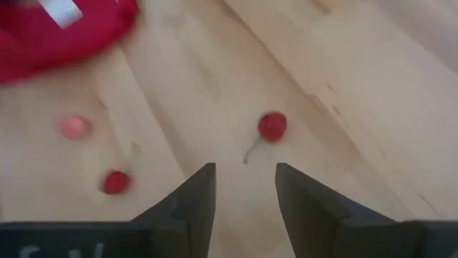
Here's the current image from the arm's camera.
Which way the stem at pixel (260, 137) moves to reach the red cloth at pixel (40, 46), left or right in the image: left.
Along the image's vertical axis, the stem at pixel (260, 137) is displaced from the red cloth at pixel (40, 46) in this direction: down.
